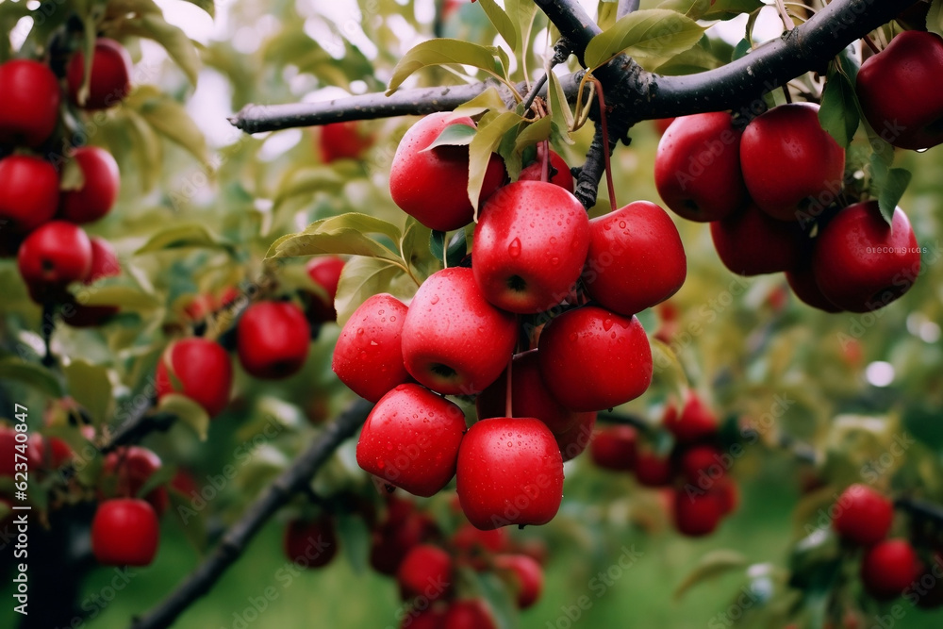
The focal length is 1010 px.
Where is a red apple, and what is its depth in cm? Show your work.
Location: (530, 246)
Opposite edges: (511, 311), (549, 183)
Size in pixels = √((549 - 511)² + (311 - 183)²) = 134 px
Physical size ≈ 6.9 cm
Distance = focal length · physical size / size in pixels = 1010 · 6.9 / 134 = 52.0 cm
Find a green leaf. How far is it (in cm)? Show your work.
Location: (339, 239)
Opposite edges: (272, 243), (401, 234)
Size in pixels = √((401 - 272)² + (243 - 234)²) = 129 px
Physical size ≈ 7.5 cm
Distance = focal length · physical size / size in pixels = 1010 · 7.5 / 129 = 58.7 cm
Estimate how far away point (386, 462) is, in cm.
53.1
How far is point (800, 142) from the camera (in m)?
0.605
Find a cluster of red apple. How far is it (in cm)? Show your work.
Location: (502, 328)
Opposite edges: (428, 495), (564, 164)
Size in pixels = √((564 - 428)² + (495 - 164)²) = 358 px
Physical size ≈ 19.1 cm
Distance = focal length · physical size / size in pixels = 1010 · 19.1 / 358 = 53.9 cm
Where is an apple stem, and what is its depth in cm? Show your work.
Location: (605, 143)
Opposite edges: (597, 78), (614, 210)
Size in pixels = √((614 - 597)² + (210 - 78)²) = 133 px
Physical size ≈ 7.7 cm
Distance = focal length · physical size / size in pixels = 1010 · 7.7 / 133 = 58.5 cm
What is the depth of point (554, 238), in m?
0.514
